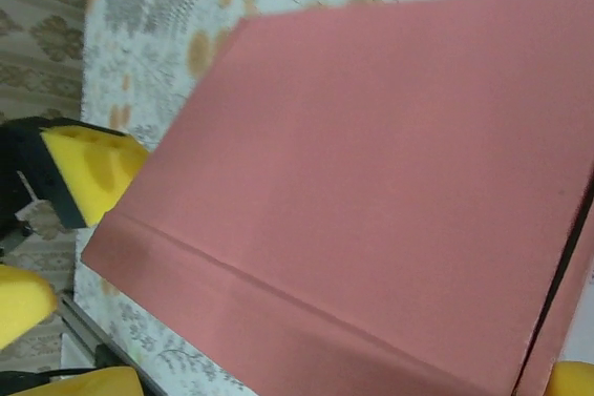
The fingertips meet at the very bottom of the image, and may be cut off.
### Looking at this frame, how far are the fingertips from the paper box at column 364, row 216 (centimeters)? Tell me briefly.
It measures 5.1 cm.

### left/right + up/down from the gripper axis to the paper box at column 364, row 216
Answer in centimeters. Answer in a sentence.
It's 0.7 cm to the right and 2.1 cm up in the gripper's frame.

